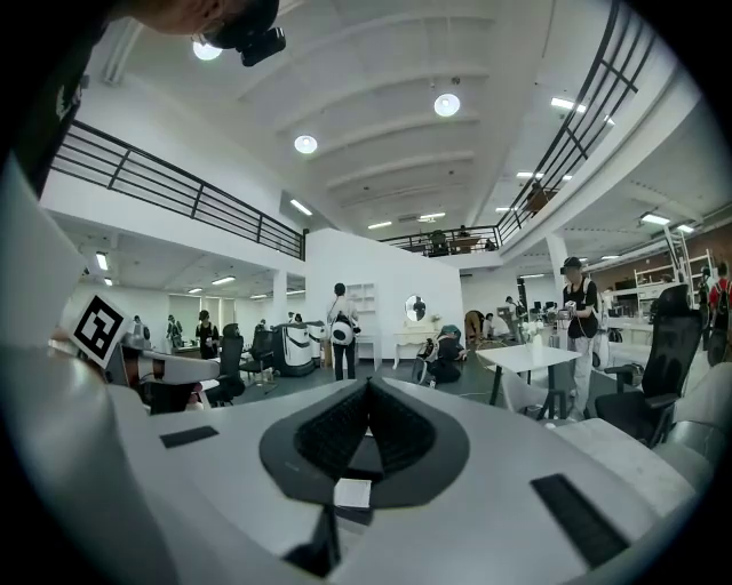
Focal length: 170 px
The actual distance between pixel (x=477, y=159) and pixel (x=444, y=200) is close to 2.57 m.
Relative to the camera, pixel (x=444, y=200) sits at a depth of 7.07 m.
Pixel (x=435, y=200) lies at roughly 7.09 m from the camera.
Measured in 3D, the distance from pixel (x=435, y=200) to pixel (x=232, y=209) is 7.69 m.
A straight line from pixel (x=230, y=199) to pixel (x=363, y=343) would be 4.52 m long.
Pixel (x=230, y=199) appears at a camera distance of 2.83 m.
The difference in camera distance, pixel (x=477, y=159) minus pixel (x=232, y=209), is 1.57 m.
The picture puts pixel (x=363, y=343) at a depth of 4.20 m.
